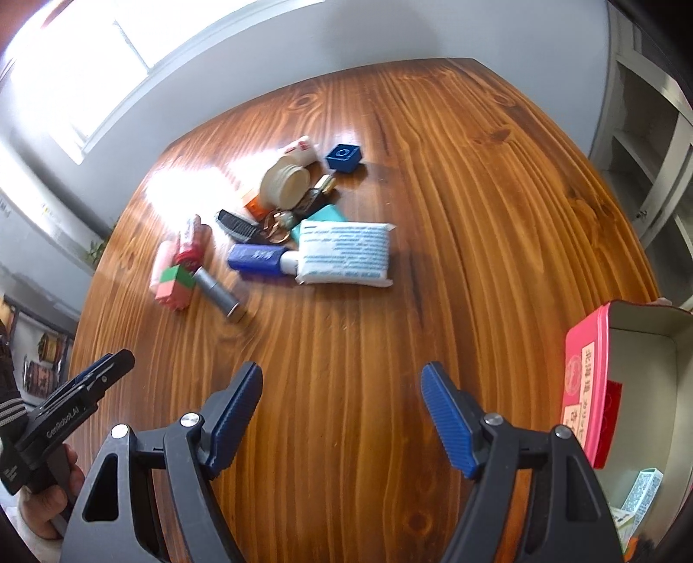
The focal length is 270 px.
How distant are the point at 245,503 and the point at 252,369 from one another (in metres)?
0.16

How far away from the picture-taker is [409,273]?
0.22 m

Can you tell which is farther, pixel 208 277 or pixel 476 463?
pixel 208 277

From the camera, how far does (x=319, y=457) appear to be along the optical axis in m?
0.17

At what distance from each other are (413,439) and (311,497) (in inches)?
3.54

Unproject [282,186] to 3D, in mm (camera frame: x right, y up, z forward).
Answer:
(-59, 109, 246)

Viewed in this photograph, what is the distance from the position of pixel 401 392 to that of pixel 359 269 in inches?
3.85

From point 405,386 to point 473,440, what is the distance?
11.4 centimetres

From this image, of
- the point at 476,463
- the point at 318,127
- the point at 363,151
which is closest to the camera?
the point at 476,463

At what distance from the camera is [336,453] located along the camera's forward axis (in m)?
0.17

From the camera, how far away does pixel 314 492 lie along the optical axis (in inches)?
6.30

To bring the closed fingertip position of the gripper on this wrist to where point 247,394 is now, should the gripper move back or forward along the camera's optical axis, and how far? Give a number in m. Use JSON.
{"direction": "back", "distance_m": 0.031}

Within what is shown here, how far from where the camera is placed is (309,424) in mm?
185

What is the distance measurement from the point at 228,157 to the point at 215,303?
1.078ft

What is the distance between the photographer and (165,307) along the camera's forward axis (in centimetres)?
29.0

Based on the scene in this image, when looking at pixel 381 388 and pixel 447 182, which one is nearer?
pixel 381 388

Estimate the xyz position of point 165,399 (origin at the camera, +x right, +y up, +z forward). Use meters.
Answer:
(-0.194, -0.114, 0.232)

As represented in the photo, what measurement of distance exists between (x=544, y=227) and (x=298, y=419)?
279 mm

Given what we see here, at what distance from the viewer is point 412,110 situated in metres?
0.33

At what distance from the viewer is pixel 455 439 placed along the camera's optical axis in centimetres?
7.7

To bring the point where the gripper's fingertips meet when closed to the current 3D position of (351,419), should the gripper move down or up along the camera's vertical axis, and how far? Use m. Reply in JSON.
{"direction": "down", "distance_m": 0.053}

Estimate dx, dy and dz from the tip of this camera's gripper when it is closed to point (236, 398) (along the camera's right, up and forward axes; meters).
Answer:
(-0.040, -0.002, -0.040)

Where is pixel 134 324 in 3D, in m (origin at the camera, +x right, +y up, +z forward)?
(-0.299, -0.041, 0.301)

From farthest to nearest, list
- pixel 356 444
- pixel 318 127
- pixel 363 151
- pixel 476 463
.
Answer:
pixel 318 127
pixel 363 151
pixel 356 444
pixel 476 463

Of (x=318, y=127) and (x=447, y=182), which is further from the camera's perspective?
(x=318, y=127)

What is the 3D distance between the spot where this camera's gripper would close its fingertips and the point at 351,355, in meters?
0.07

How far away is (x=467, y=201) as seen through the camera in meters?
0.23
